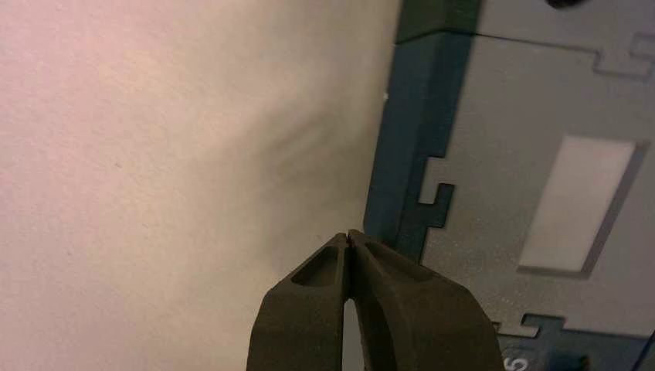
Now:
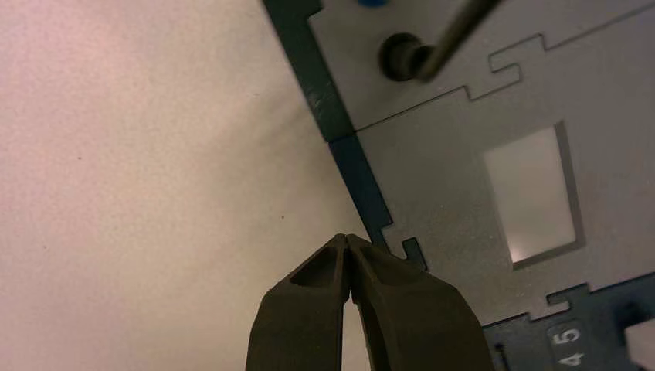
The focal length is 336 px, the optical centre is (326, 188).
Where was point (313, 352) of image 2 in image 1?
on the gripper
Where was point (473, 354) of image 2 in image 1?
on the gripper
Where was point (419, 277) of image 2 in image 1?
on the gripper
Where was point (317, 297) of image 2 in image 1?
on the gripper
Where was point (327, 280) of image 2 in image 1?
on the gripper
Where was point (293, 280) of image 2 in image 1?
on the gripper
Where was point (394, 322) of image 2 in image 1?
on the gripper
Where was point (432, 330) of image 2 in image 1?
on the gripper
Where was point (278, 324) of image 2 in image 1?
on the gripper
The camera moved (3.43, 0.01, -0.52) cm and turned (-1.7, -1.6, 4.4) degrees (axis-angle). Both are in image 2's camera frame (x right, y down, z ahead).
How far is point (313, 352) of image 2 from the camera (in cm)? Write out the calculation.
Same point in image 1: it moves with the camera, so can't triangulate
Depth by eye ≈ 6.9 cm
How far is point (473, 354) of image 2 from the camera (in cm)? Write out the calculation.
Same point in image 1: it moves with the camera, so can't triangulate
Depth by eye ≈ 6.9 cm
